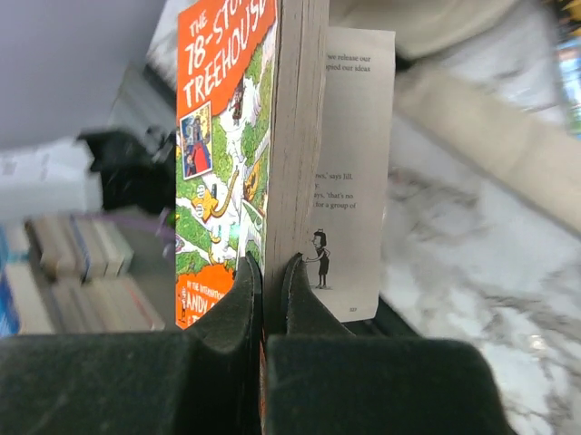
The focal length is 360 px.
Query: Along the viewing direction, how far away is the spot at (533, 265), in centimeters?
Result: 25.6
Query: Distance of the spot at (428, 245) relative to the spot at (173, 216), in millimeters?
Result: 362
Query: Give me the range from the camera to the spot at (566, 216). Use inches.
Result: 9.6
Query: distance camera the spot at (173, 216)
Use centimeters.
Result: 51.8
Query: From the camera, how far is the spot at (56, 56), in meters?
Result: 0.534
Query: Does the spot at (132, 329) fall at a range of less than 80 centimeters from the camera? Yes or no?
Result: Yes.
